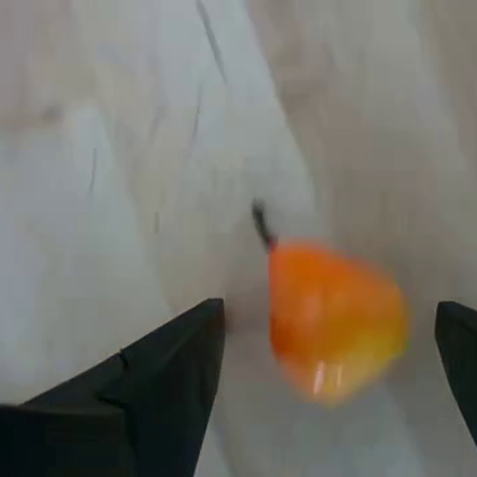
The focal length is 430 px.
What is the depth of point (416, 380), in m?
0.112
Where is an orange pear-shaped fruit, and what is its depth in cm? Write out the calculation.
Pixel: (339, 326)
Endpoints: (270, 308), (399, 291)
Size in the image = sqrt((399 - 270)**2 + (308 - 291)**2) = 130 px
True size ~ 2.8 cm
Depth = focal length * true size / size in the image = 430 * 2.8 / 130 = 9.3 cm
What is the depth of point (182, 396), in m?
0.078
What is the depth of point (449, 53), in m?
0.120
